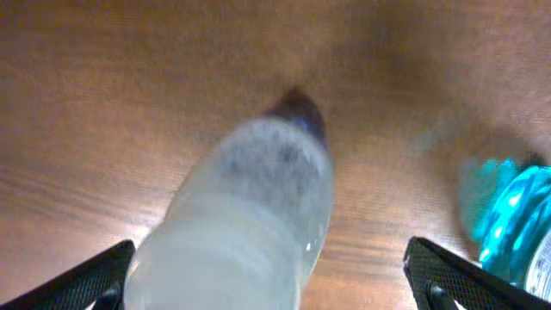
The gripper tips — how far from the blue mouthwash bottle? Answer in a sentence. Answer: Measured at the fingertips, my distance to the blue mouthwash bottle is 15.5 centimetres.
